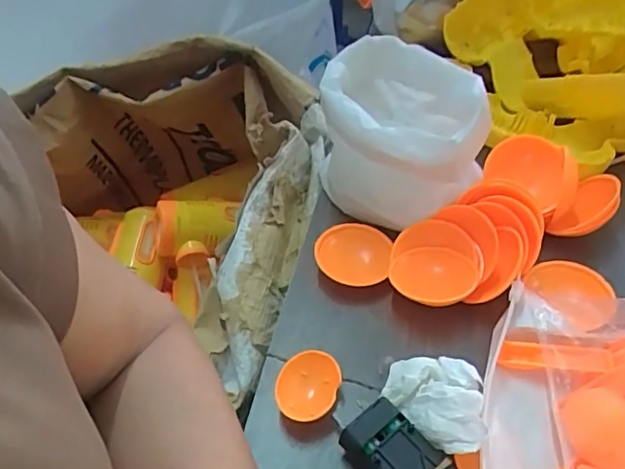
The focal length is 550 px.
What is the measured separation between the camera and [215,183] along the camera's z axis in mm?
663

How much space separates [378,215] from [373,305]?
6.7 cm

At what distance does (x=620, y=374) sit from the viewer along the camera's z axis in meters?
0.30

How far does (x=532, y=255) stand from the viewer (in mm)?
343

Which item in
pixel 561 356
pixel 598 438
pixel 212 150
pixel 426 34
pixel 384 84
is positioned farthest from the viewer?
pixel 212 150

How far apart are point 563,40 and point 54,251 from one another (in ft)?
1.55

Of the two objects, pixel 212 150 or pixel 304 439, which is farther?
pixel 212 150

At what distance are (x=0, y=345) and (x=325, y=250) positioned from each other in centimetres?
22.4

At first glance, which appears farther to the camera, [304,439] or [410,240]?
[410,240]

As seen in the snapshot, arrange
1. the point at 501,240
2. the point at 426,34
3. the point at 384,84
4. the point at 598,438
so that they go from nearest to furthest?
the point at 598,438, the point at 501,240, the point at 384,84, the point at 426,34

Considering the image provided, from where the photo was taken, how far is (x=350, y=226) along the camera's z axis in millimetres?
393

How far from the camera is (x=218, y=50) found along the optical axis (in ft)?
1.70

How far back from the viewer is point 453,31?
1.695 ft

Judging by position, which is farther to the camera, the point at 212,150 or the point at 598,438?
the point at 212,150

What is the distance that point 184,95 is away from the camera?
549 millimetres

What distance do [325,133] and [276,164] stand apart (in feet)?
0.23

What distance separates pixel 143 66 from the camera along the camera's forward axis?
1.827 ft

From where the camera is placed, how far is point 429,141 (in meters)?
0.33

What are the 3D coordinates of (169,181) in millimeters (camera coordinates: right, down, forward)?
(-194, -72, 742)

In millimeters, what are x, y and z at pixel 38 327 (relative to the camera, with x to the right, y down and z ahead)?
(-100, 34, 200)

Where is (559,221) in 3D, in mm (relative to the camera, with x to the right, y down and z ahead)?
(174, -9, 385)

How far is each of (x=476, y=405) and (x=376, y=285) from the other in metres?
0.11

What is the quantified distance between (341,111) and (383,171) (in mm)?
51
